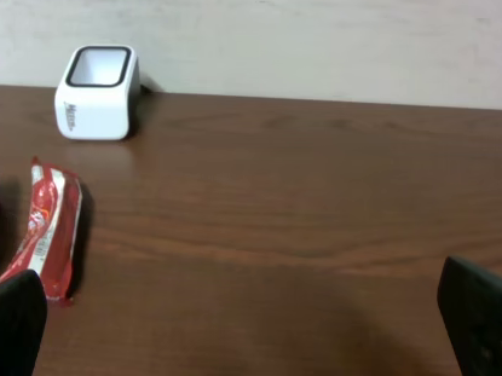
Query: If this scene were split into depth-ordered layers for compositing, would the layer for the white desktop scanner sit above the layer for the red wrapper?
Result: no
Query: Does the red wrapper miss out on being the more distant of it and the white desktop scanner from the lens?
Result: yes
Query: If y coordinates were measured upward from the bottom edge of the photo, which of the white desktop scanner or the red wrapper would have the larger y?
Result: the white desktop scanner
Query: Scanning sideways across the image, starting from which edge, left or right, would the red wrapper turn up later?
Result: right
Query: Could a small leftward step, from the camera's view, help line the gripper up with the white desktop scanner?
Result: yes
